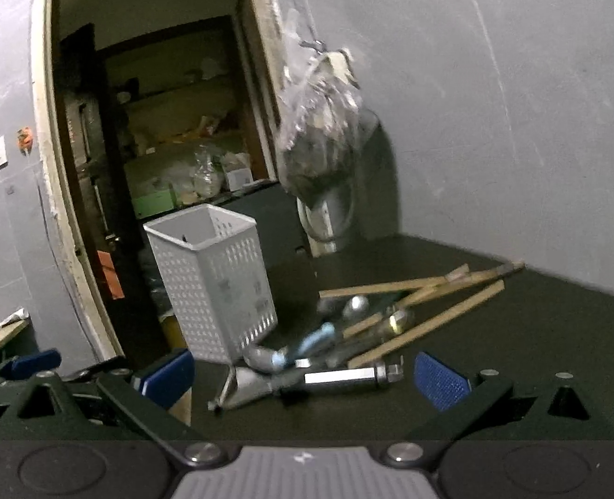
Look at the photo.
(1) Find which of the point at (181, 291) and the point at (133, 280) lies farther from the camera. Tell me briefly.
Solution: the point at (133, 280)
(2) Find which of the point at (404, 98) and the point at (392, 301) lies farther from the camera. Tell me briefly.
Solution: the point at (404, 98)
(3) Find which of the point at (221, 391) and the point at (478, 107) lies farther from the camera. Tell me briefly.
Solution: the point at (478, 107)
